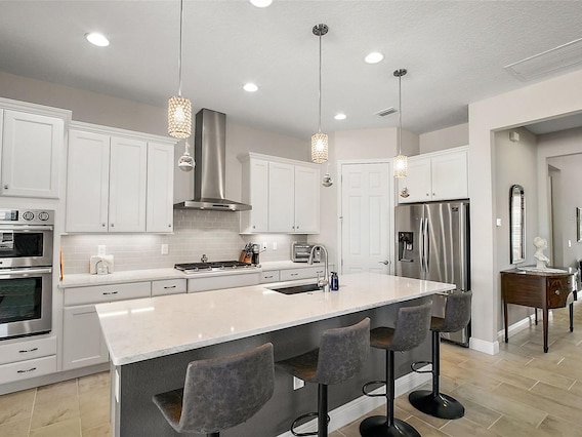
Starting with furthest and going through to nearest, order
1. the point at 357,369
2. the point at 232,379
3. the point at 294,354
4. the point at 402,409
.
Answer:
the point at 402,409 → the point at 294,354 → the point at 357,369 → the point at 232,379

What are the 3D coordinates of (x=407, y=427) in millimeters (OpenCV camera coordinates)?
(814, 1467, 2255)

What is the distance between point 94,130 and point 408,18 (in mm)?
3110

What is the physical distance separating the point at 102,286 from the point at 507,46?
4.27 meters

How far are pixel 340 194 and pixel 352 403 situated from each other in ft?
10.4

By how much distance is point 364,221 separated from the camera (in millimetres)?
4885

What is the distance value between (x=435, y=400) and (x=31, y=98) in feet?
15.6

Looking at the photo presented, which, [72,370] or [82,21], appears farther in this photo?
[72,370]

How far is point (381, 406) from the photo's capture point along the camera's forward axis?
257 centimetres

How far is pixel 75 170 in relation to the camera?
3129 millimetres

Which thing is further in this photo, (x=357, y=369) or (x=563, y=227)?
(x=563, y=227)

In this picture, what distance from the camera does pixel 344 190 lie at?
197 inches

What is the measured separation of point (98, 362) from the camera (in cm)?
299

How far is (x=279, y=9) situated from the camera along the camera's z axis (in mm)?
2243

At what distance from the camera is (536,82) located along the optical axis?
3.43 m

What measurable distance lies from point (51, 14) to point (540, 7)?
11.4ft

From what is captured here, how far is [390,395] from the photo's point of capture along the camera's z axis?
7.32 ft

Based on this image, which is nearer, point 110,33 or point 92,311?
point 110,33

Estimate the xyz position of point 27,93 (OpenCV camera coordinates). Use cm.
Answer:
(-271, -128, 314)

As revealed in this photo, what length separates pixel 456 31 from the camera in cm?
254

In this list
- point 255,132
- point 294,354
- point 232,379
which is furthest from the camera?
point 255,132

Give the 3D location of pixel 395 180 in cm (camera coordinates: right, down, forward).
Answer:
(155, -57, 479)

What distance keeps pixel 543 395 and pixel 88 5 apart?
4734mm
